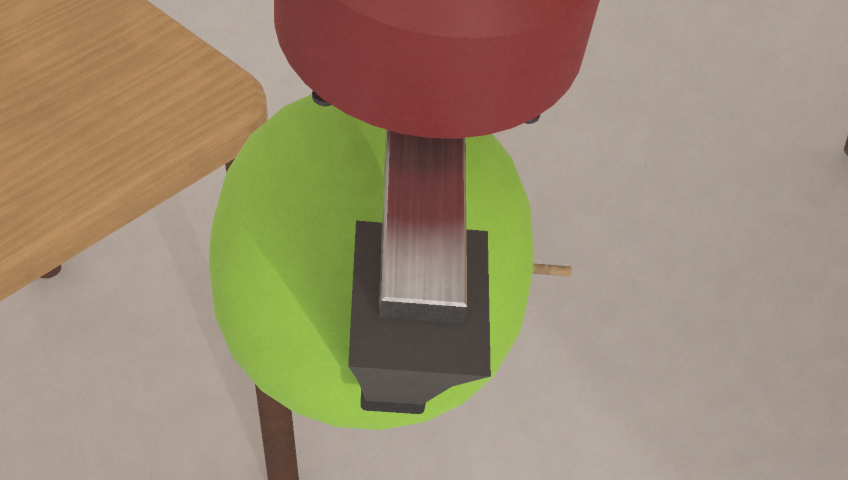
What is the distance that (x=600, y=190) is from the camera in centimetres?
154.8

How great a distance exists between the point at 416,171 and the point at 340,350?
0.190 ft

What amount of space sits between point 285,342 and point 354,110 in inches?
2.69

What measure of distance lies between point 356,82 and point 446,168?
0.93 inches

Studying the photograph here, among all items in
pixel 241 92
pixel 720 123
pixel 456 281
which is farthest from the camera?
pixel 720 123

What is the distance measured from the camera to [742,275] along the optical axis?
146.0 centimetres

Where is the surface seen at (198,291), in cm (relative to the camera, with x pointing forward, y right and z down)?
(144.2, -23.3, 5.3)

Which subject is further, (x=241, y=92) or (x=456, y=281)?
(x=241, y=92)

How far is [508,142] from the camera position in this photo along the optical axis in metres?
1.602

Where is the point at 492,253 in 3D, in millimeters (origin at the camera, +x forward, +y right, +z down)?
(303, 15, 3)

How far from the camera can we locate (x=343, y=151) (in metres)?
0.300

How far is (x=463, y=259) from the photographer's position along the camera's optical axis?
0.244 meters

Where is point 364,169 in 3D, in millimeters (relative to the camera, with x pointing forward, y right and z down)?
(297, -13, -15)

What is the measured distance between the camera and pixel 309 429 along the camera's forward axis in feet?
4.333

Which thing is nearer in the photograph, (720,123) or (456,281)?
(456,281)

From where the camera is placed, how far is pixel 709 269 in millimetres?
1466

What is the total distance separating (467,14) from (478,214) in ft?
0.247

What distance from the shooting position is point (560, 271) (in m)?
0.336

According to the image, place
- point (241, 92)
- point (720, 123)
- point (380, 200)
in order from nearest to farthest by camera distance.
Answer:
point (380, 200), point (241, 92), point (720, 123)

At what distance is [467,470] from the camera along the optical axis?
4.230 ft

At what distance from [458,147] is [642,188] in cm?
131.2

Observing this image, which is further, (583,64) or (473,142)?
(583,64)
